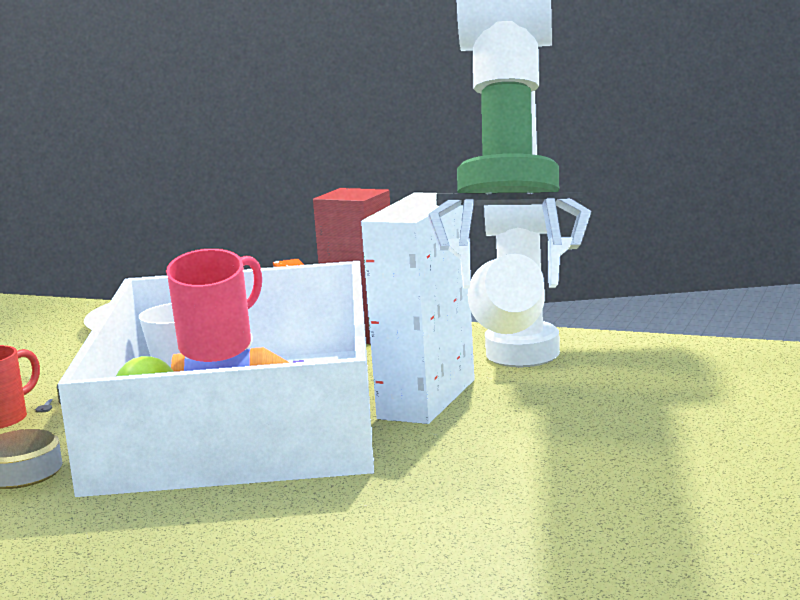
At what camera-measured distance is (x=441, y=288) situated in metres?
1.40

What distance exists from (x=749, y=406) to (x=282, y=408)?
0.51 meters

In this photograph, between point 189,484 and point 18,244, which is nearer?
point 189,484

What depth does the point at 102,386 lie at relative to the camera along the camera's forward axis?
1.23m

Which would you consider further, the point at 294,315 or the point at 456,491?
the point at 294,315

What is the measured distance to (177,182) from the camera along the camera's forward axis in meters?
4.12

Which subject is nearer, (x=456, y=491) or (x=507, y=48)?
(x=507, y=48)

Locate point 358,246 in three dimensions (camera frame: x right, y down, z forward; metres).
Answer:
(-0.054, -0.070, 1.636)

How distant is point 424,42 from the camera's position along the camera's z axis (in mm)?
4026

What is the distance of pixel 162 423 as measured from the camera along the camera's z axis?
1242mm

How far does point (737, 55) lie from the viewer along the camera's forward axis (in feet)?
13.38

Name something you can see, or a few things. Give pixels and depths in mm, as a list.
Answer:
- box (416, 312): 1350 mm
- mug (214, 306): 1351 mm

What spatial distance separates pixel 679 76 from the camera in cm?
408.8

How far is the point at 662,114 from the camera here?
4.12 metres

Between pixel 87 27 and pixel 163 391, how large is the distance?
2995 millimetres

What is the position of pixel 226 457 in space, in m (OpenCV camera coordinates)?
(-0.173, 0.157, 1.254)

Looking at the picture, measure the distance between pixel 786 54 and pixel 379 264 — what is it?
122.35 inches

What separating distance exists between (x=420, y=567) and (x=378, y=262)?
0.39 m
